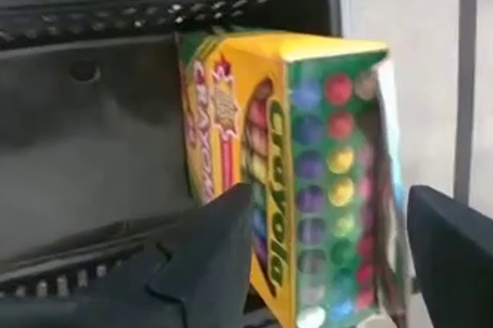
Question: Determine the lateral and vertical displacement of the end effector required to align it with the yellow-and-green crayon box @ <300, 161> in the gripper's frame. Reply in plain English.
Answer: The offset is 1 cm left and 1 cm up.

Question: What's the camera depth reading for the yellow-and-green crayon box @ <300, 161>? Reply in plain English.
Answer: Roughly 11 cm from the viewpoint.

